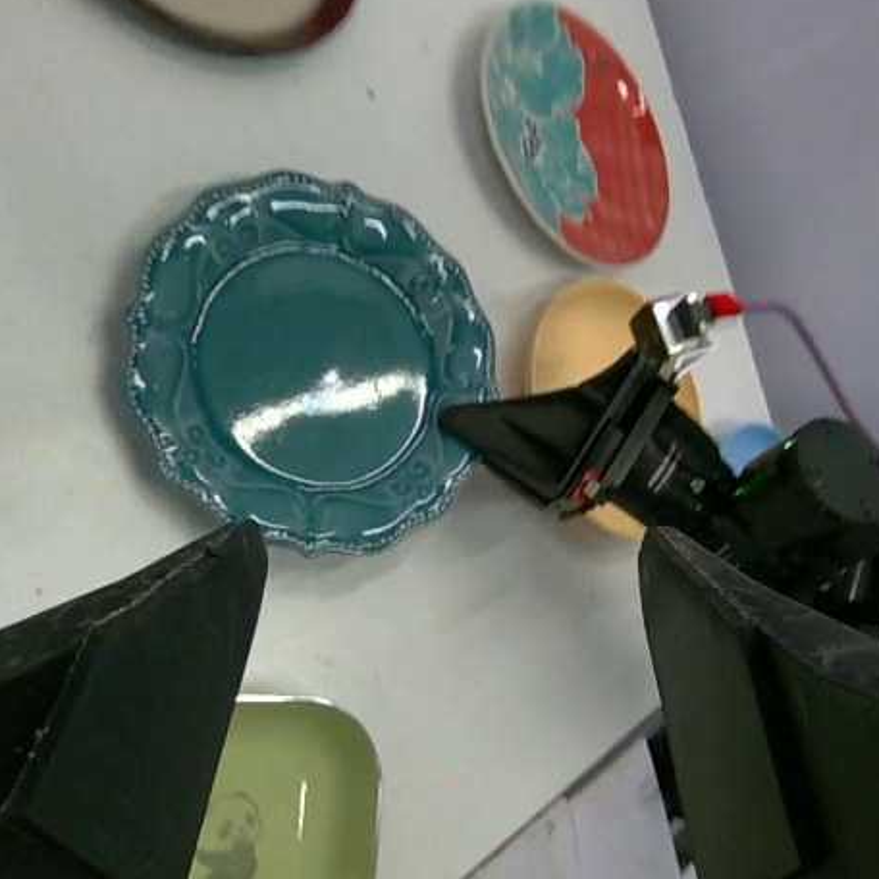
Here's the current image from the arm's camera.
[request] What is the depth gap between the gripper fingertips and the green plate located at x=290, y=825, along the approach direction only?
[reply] 1.4 cm.
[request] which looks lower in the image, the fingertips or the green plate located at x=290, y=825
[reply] The green plate located at x=290, y=825.
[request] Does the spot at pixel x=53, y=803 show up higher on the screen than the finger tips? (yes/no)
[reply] No.
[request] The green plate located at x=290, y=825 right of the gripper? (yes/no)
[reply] No.
